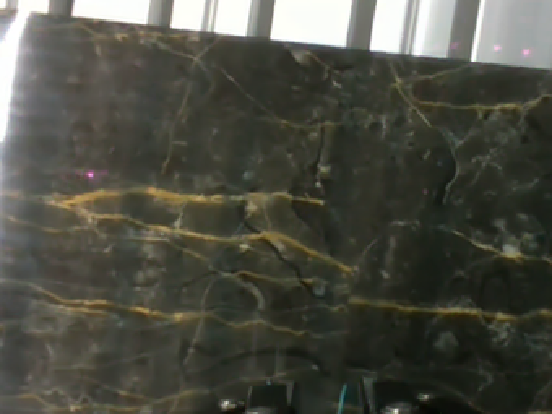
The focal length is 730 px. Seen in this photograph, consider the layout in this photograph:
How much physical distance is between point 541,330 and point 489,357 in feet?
0.074

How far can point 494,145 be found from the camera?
10.86 inches

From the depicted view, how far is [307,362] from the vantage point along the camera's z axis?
0.287m

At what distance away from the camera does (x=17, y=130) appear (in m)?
0.302

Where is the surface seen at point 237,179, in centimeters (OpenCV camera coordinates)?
(-1.5, -1.1, 29.0)

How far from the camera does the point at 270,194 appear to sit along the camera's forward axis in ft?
0.945

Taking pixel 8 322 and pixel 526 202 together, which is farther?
pixel 8 322

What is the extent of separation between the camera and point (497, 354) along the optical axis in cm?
27.7

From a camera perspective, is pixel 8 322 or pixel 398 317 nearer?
pixel 398 317

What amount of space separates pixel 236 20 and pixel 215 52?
0.050 ft

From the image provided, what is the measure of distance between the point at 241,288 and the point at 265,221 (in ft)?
0.091

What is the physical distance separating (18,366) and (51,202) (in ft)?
0.216

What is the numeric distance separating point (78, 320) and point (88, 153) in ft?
0.217

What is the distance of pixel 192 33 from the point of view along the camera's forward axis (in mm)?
291

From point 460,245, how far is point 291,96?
88mm

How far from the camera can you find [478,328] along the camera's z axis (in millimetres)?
278

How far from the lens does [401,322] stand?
0.282 meters

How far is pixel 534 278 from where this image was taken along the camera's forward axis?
275 millimetres

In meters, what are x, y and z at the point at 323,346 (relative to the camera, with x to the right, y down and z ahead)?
(0.019, 0.054, 0.286)

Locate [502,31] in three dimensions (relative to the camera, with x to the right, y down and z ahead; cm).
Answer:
(8.7, -6.8, 27.6)
